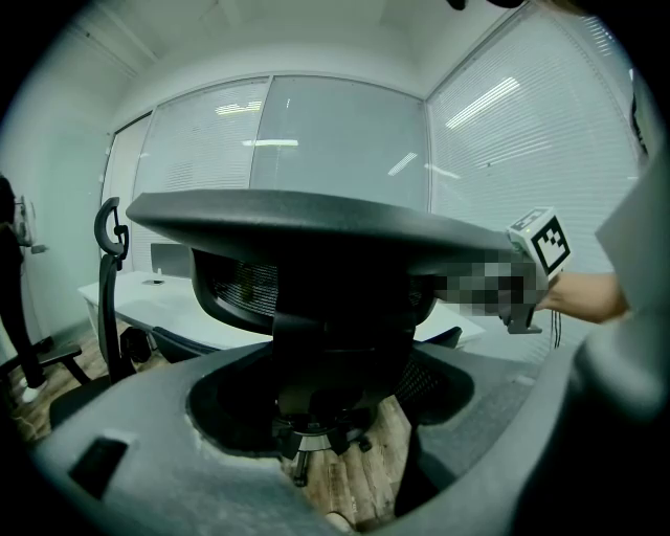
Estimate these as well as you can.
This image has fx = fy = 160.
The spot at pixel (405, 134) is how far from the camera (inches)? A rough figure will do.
37 inches
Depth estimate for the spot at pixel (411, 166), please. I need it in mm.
979 millimeters
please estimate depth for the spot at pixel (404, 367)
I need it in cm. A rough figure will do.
7 centimeters
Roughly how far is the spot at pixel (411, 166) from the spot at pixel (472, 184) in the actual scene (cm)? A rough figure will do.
47 centimeters
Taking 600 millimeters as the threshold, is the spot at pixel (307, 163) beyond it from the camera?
yes
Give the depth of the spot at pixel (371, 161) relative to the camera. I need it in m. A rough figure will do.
0.95 meters
